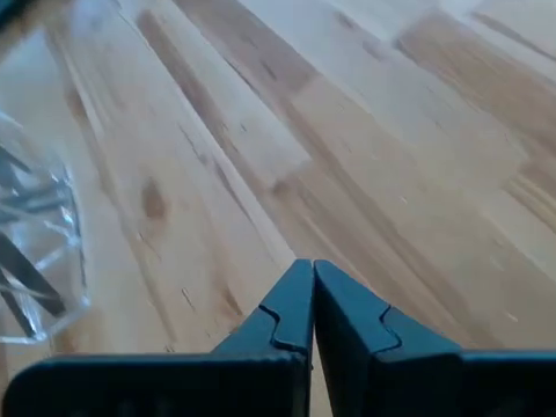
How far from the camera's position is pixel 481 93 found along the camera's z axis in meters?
0.212

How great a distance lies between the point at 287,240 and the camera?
224mm

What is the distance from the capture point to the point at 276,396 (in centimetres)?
3.5

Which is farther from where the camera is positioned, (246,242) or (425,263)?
(246,242)

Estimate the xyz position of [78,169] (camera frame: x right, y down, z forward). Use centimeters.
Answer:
(-17.6, -3.4, 33.2)

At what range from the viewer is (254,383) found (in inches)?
1.35

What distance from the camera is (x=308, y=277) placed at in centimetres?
9.1

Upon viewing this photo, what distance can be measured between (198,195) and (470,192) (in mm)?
171

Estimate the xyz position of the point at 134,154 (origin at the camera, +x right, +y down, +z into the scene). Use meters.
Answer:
(-0.117, -0.044, 0.309)

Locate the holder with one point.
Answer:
(4, 226)

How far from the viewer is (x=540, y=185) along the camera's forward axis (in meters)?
0.182

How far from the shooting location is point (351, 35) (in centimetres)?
26.6

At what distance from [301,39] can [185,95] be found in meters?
0.104

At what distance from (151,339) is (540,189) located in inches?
9.17

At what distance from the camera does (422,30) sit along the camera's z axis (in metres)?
0.244

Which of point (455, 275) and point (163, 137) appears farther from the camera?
point (163, 137)

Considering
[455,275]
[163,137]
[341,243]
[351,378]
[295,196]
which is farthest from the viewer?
[163,137]

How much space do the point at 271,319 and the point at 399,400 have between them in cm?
2.6
